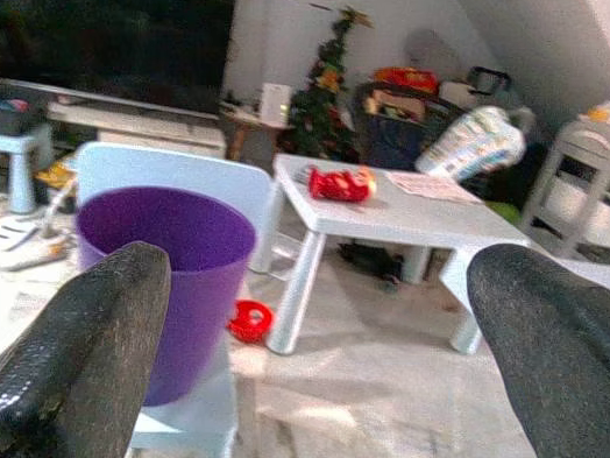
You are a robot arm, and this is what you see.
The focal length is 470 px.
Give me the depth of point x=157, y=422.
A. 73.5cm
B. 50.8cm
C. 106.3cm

A

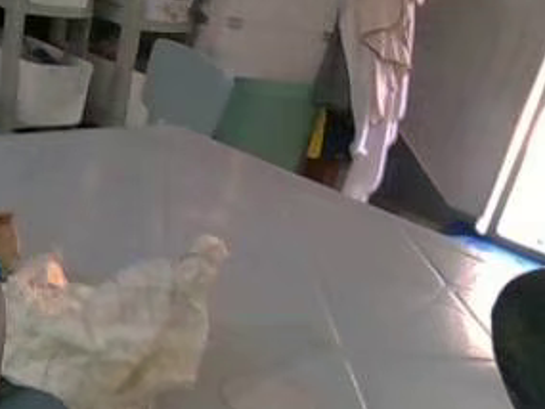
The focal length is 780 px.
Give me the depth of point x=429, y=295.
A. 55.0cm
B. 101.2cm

A

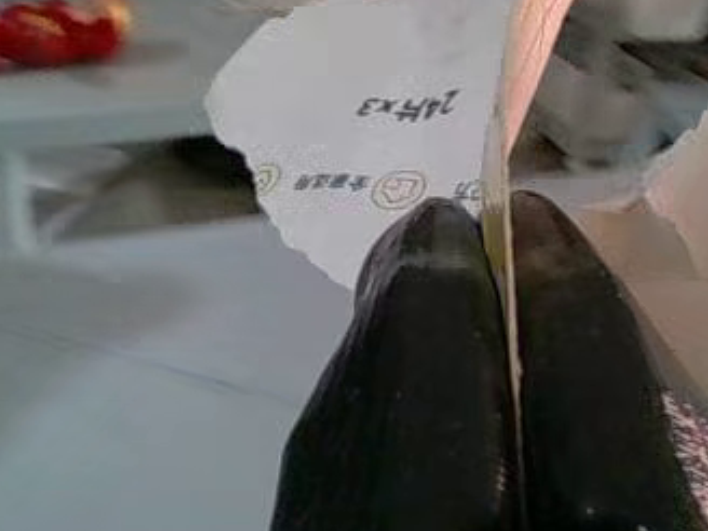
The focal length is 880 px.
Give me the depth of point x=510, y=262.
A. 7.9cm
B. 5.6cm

A

